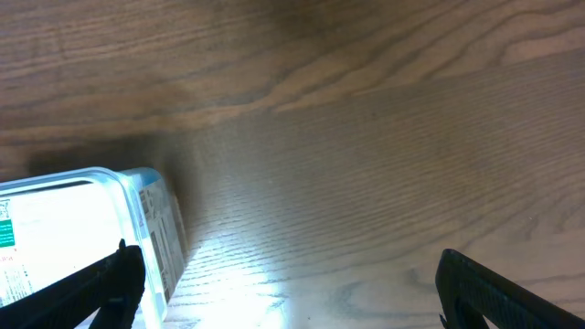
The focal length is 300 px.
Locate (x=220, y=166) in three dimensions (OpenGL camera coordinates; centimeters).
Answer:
(-6.4, -0.3, -27.6)

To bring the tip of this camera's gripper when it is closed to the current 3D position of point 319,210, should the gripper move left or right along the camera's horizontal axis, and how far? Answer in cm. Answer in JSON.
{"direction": "right", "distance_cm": 2.9}

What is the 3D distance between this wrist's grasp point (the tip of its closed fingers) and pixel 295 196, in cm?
18.8

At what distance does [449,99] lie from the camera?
0.281 meters

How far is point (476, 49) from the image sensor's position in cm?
27.8

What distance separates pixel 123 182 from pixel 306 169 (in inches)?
5.98

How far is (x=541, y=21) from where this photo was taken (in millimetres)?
278

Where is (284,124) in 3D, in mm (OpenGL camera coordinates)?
(-5, 36, -275)

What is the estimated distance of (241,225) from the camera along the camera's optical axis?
283 millimetres

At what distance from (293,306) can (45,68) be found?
12.49 inches

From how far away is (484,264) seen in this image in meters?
0.301

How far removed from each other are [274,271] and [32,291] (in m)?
0.191

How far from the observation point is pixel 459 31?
27.5cm

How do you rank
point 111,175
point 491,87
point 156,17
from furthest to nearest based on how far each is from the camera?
1. point 491,87
2. point 156,17
3. point 111,175

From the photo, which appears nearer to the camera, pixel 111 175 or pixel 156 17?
pixel 111 175

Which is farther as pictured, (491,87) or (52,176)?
(491,87)

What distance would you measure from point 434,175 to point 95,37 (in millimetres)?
337

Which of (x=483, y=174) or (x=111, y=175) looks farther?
(x=483, y=174)

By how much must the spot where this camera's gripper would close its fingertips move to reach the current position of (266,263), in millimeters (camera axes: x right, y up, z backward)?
(-23, -63, -193)

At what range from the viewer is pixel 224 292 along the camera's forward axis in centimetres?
28.9

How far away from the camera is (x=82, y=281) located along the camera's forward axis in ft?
0.226

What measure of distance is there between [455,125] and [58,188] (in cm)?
33.8

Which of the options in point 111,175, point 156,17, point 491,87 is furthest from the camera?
point 491,87

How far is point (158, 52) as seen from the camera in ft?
0.860

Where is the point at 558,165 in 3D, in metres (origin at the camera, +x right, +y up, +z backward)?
(0.270, -0.003, -0.294)

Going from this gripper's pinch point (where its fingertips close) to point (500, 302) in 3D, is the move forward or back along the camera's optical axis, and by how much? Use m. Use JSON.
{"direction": "back", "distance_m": 0.027}
